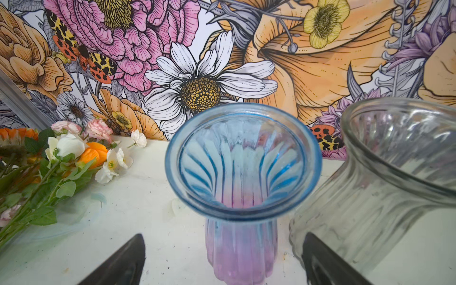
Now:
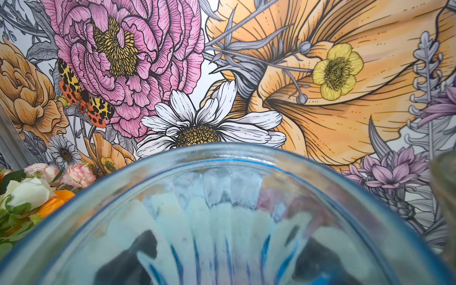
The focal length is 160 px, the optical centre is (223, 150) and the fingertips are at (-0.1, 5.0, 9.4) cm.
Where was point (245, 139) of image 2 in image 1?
[242, 88]
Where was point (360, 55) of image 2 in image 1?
[348, 1]
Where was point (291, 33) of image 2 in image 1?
out of view
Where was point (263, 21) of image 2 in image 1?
out of view
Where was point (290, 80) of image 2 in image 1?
[283, 29]
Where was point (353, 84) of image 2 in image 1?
[339, 32]
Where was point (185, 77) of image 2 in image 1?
[183, 28]
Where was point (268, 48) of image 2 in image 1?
out of view
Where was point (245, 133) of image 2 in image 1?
[242, 83]
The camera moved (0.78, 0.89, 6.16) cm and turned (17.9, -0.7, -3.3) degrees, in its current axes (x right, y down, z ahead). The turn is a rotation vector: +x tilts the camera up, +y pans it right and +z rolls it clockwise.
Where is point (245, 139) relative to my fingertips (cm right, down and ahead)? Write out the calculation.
In image 1: (242, 88)
Lens distortion: small
Corrected for the turn = (242, 88) rotated by (-17.9, 0.7, 3.3) degrees = (245, 142)
Parallax in y = 142 - 139 = 3 px, too small to triangulate
Estimated depth ≈ 29.8 cm
Right of the camera = (x - centre x) * depth / focal length = (245 - 223) * 29.8 / 160 = 4.1 cm
Down from the camera = (y - centre y) * depth / focal length = (139 - 150) * 29.8 / 160 = -2.0 cm
From the fingertips = (right, down, depth) - fingertips = (4.1, -2.0, 29.8) - (-0.1, 5.0, 9.4) = (4.2, -7.0, 20.4) cm
If I closed now, would that point be between the fingertips? no
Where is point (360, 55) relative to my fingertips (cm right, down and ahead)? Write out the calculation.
In image 1: (348, 1)
Lens distortion: small
Corrected for the turn = (348, 1) rotated by (-17.9, 0.7, 3.3) degrees = (333, 80)
Parallax in x = 333 - 360 = -27 px
Pixels from centre = 333 - 223 = 110 px
Depth = (focal length * move right - pixels from centre * move ahead) / parallax = (160 * 0.78 - 110 * 6.16) / (-27) = (124.8 - 677.6) / (-27) = -552.8 / (-27) = 20.5 cm
Right of the camera ≈ 17.6 cm
Down from the camera ≈ -11.5 cm
From the fingertips = (right, down, depth) - fingertips = (17.6, -11.5, 20.5) - (-0.1, 5.0, 9.4) = (17.7, -16.5, 11.1) cm
If I closed now, would that point be between the fingertips? no
